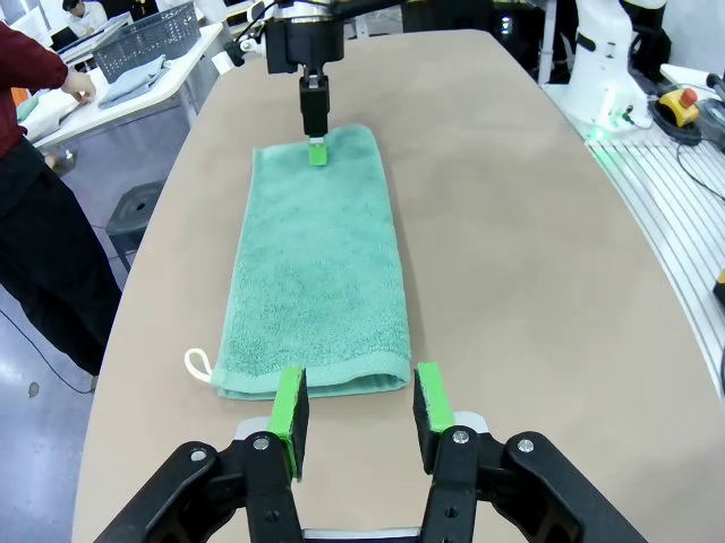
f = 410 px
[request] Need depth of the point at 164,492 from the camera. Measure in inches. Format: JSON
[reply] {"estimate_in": 3.1}
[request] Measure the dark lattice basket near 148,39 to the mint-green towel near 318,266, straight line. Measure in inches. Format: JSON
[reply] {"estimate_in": 38.6}
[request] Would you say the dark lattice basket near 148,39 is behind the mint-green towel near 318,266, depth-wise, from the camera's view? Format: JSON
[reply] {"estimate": true}
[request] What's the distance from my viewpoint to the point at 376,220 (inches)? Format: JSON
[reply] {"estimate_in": 17.1}
